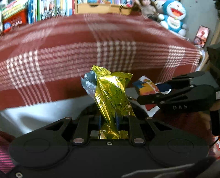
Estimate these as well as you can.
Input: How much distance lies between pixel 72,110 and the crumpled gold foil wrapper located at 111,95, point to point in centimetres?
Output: The estimated distance from the crumpled gold foil wrapper located at 111,95 to pixel 72,110 is 28.6 cm.
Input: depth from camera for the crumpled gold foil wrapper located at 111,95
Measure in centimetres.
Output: In this image, the depth of the crumpled gold foil wrapper located at 111,95 is roughly 13.1 cm.
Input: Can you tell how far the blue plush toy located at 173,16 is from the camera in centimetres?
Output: In camera coordinates, the blue plush toy located at 173,16 has a depth of 43.6 cm.
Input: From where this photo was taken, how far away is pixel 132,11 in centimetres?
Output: The camera is separated from pixel 132,11 by 62.3 cm.
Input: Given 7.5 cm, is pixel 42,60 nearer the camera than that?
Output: nope
